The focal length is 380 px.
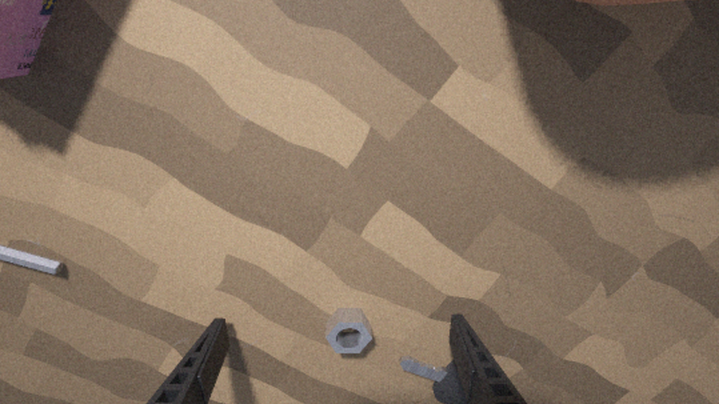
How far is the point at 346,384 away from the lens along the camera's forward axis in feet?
0.569

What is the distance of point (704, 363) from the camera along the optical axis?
0.185 metres

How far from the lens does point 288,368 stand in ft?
0.547

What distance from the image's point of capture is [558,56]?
0.118 meters

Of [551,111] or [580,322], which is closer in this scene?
[551,111]

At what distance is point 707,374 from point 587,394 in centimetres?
5.9

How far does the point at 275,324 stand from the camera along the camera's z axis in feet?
0.511

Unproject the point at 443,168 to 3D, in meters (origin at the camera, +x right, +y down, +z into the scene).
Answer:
(0.029, -0.012, 0.132)

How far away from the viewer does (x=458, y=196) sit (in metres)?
0.137

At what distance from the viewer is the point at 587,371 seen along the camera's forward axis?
18.1 cm

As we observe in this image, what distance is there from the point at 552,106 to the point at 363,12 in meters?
0.069

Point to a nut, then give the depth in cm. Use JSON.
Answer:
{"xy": [348, 338], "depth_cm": 15.7}

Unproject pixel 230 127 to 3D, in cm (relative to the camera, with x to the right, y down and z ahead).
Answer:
(-4.2, -2.4, 12.0)

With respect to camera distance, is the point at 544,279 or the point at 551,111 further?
the point at 544,279

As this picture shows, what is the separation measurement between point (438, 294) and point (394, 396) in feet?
0.200

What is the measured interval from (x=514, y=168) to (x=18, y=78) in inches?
6.30

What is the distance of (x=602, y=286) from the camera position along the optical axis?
0.523 feet
